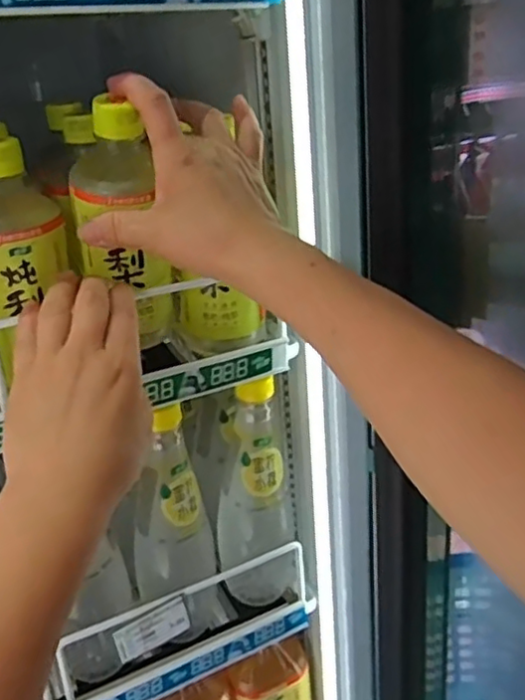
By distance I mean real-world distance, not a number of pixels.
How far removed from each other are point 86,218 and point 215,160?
0.09 meters

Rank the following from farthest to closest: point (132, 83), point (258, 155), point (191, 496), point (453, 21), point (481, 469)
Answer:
point (191, 496) → point (258, 155) → point (132, 83) → point (453, 21) → point (481, 469)

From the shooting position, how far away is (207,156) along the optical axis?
1.179 feet

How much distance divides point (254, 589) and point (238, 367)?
236 millimetres

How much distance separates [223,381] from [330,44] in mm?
244

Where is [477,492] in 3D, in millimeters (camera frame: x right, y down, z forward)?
(94, 62, 287)

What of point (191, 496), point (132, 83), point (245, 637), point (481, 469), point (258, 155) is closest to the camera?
point (481, 469)

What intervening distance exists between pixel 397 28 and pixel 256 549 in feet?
1.42

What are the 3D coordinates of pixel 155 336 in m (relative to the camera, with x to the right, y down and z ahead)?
(-0.079, -0.010, 0.459)

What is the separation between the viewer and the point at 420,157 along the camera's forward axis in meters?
0.36

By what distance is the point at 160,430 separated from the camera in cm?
48.0

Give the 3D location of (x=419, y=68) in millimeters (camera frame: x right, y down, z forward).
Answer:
(85, -154, 335)

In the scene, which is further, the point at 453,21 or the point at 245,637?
the point at 245,637

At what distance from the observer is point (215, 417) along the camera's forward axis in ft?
1.92

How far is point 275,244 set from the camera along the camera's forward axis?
0.34m

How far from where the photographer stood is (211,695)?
0.60 m

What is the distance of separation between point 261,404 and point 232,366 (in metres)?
0.06

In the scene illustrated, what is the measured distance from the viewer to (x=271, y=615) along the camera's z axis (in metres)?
0.58

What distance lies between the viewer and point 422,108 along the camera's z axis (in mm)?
345

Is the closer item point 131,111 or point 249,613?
point 131,111

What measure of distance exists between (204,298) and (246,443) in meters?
0.14

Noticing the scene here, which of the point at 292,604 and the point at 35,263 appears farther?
the point at 292,604

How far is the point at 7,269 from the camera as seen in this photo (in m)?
0.38
